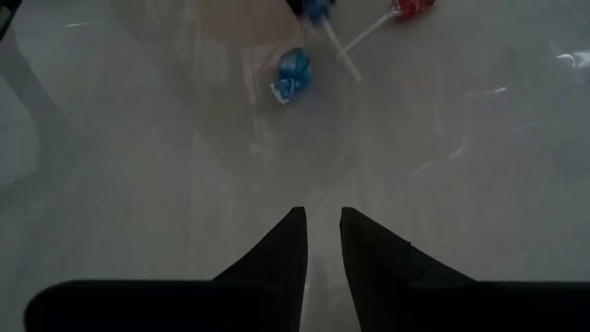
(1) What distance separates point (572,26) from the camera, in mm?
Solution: 173
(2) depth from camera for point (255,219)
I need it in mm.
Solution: 145
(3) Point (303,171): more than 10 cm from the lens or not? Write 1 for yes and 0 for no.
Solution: 1
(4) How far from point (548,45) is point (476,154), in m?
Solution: 0.088
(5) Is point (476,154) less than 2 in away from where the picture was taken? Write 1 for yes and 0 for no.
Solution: 0
